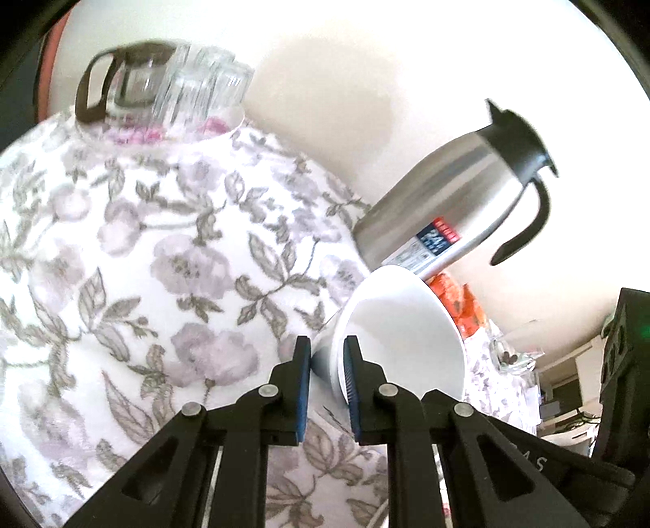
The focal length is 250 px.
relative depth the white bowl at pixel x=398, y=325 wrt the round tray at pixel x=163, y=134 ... -1.8 in
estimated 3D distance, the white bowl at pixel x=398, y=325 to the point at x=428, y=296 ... 1.3 in
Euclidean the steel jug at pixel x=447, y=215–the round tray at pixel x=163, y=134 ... 13.7 in
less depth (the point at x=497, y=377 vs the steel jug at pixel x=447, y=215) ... The steel jug at pixel x=447, y=215
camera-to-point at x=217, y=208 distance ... 9.2 in
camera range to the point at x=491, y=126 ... 7.3 in
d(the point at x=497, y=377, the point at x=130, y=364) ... 22.4 in
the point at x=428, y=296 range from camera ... 6.3 in
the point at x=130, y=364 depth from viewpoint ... 5.0 in
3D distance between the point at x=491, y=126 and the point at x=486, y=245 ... 11.2 in
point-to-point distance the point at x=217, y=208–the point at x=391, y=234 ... 7.7 in
